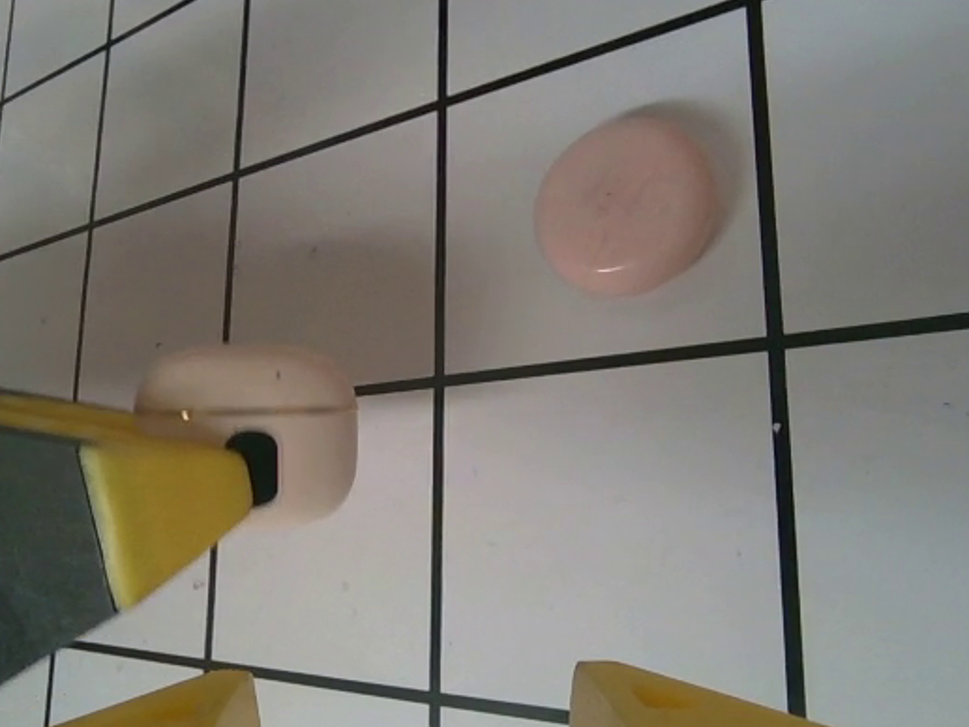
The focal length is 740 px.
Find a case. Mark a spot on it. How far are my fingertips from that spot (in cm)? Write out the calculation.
Where the fingertips would meet: pixel (411, 706), depth ≈ 9.3 cm
Case: pixel (630, 201), depth ≈ 19.5 cm
Forward = object depth - fingertip depth = 19.5 - 9.3 = 10.2 cm
Right of the fingertips ≈ 6.0 cm
Down from the fingertips ≈ -9.6 cm
Total distance = √(forward² + right² + down²) = √(10.2² + 6.0² + (-9.6)²) = 15.2 cm
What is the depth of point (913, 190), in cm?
17.8
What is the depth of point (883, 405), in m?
0.17
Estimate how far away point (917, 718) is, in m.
0.16
